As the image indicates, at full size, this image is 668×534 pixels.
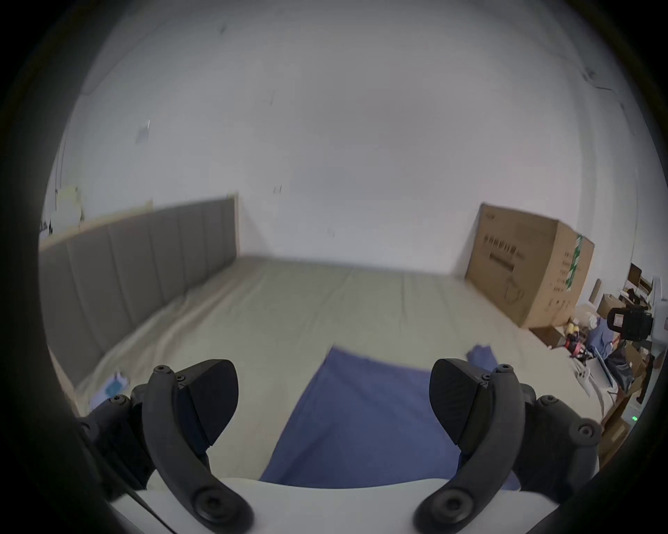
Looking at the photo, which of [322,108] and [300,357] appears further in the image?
[322,108]

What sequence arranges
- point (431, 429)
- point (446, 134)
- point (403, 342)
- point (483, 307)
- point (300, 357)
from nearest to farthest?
1. point (431, 429)
2. point (300, 357)
3. point (403, 342)
4. point (483, 307)
5. point (446, 134)

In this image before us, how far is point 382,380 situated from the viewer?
0.416 metres

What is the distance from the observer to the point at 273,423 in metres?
0.291

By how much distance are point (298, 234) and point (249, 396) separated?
934 millimetres

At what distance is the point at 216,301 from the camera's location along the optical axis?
66.0 centimetres

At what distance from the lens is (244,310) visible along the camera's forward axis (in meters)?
0.634

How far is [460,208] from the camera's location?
1015 millimetres

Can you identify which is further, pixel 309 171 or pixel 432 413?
pixel 309 171

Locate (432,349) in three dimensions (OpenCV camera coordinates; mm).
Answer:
(298, 250, 518)

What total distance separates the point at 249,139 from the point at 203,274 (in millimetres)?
817

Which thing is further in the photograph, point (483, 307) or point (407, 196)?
point (407, 196)

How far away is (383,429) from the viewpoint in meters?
0.294

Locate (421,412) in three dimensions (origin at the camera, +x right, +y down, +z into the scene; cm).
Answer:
(19.0, 31.6, 32.5)

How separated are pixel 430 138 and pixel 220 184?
1299mm

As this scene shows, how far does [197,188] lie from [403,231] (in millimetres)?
1367

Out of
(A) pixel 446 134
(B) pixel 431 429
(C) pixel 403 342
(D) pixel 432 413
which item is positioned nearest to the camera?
(B) pixel 431 429

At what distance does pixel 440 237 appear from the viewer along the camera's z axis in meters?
1.093

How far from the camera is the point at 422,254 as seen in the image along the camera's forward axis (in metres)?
1.140

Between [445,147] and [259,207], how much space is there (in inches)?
45.83

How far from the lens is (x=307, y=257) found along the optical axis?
1.191 meters

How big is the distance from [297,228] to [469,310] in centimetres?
100.4

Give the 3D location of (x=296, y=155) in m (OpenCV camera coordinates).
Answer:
(-0.212, -0.631, 0.978)
